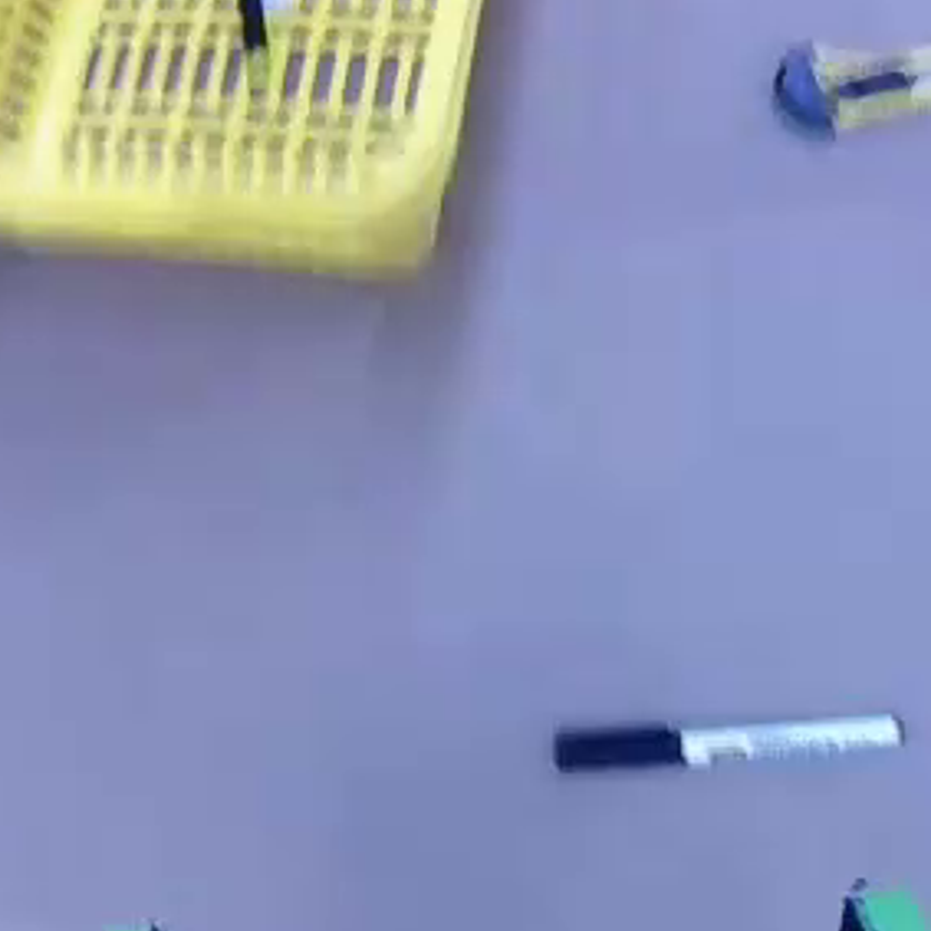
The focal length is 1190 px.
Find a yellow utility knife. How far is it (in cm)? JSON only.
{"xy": [833, 93], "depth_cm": 45.1}
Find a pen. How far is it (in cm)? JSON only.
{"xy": [774, 741], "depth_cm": 45.5}
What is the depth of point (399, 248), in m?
0.439
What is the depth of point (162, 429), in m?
0.487
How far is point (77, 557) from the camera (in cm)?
49.0
